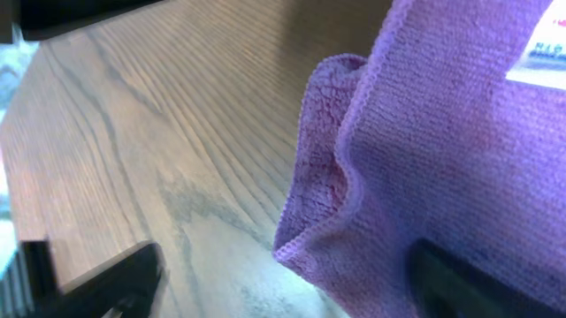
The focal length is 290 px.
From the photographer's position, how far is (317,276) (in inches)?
3.42

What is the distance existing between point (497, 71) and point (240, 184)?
0.139m

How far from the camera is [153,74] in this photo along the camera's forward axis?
26.0cm

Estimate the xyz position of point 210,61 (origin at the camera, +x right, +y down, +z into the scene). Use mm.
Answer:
(-54, -74, 219)

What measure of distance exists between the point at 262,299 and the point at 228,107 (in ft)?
0.400

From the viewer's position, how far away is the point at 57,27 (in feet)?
0.320

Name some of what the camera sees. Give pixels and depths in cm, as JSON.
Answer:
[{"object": "small white tag", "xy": [544, 57], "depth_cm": 6.4}, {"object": "cloth", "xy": [424, 132], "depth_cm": 7.6}]

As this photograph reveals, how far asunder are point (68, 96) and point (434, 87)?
427 millimetres

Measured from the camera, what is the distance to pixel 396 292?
0.082m

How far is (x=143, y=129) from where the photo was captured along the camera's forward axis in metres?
0.249

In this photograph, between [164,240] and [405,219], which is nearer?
[405,219]

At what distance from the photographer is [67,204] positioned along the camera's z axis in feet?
0.982

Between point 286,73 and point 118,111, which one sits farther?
point 118,111

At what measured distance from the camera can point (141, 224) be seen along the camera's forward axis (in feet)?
0.730

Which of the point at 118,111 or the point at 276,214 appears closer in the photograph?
the point at 276,214

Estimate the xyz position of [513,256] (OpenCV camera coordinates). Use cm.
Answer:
(5.4, 2.3, 6.6)

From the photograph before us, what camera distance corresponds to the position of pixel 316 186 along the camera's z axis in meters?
0.094
